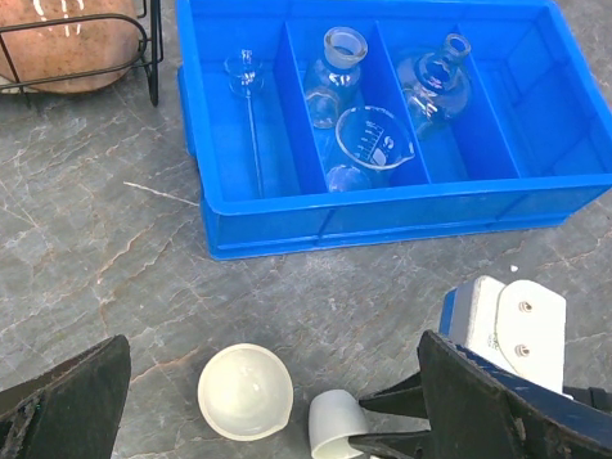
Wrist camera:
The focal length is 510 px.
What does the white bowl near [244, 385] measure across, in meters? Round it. roughly 0.06 meters
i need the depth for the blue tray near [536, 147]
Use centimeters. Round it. Depth: 49 centimeters.
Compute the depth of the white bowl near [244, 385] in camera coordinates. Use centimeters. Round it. That's 35 centimeters.
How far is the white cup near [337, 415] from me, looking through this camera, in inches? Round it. 13 inches.
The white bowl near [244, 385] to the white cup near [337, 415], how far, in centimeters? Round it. approx 7 centimeters
